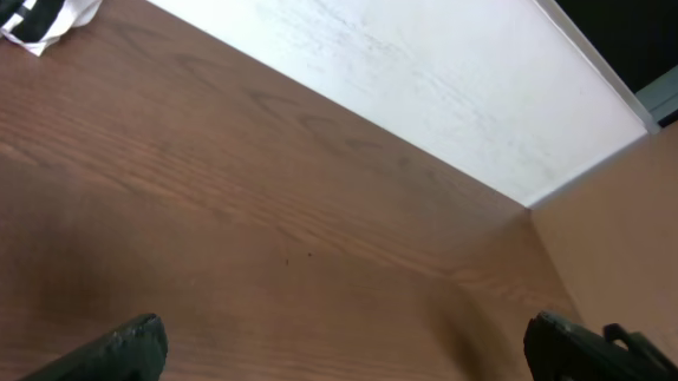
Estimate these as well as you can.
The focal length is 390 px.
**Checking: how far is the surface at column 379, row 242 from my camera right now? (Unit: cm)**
58.6 cm

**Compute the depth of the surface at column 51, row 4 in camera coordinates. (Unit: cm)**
39.0 cm

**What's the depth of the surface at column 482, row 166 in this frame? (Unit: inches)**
37.8 in

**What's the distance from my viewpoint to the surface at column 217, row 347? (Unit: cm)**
34.7 cm

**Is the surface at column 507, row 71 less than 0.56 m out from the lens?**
No

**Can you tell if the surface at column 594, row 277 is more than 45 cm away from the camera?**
Yes

